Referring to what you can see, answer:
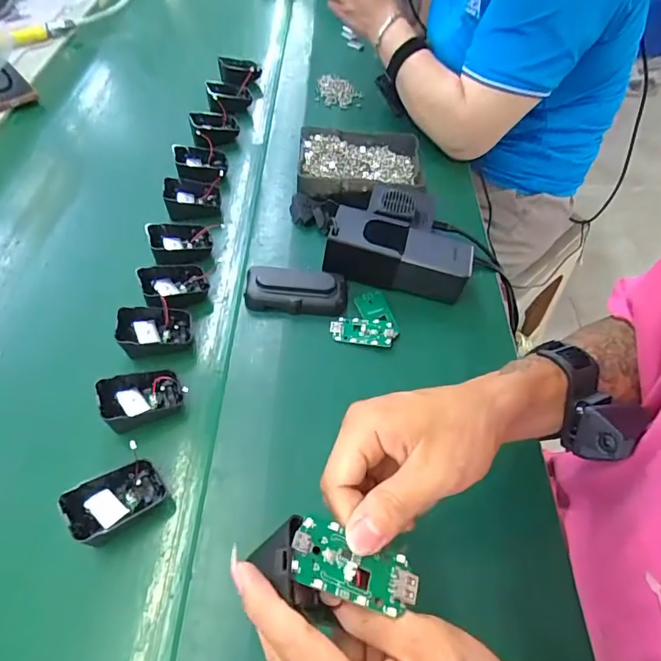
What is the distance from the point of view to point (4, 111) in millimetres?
703

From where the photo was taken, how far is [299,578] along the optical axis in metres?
0.215

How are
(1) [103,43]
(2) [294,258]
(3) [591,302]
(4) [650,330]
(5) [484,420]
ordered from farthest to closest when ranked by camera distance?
(3) [591,302] → (1) [103,43] → (2) [294,258] → (4) [650,330] → (5) [484,420]

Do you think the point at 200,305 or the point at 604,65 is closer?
the point at 200,305

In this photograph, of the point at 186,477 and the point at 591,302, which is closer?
the point at 186,477

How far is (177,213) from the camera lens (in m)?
0.561

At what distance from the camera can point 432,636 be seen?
0.691 feet

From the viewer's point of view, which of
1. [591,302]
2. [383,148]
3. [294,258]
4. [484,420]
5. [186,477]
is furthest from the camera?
[591,302]

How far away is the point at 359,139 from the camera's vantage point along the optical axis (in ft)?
2.091

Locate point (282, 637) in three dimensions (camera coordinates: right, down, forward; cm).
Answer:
(-2.0, 12.8, 19.1)

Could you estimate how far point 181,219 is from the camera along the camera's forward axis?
22.50 inches

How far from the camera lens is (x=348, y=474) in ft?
0.791

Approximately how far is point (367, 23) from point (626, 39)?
366 mm

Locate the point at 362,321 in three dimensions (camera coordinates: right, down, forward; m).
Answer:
(0.034, -0.010, 0.485)

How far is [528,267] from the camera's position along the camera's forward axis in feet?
2.798

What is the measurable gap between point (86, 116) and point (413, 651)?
858mm

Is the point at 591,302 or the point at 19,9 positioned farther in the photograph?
the point at 591,302

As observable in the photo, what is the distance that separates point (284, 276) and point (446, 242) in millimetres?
182

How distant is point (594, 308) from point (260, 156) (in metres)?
1.477

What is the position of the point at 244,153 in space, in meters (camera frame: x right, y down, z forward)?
(-0.125, -0.258, 0.669)

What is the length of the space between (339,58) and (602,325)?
81.0 cm

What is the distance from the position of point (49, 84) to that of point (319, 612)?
953 millimetres

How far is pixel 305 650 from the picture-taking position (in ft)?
0.618
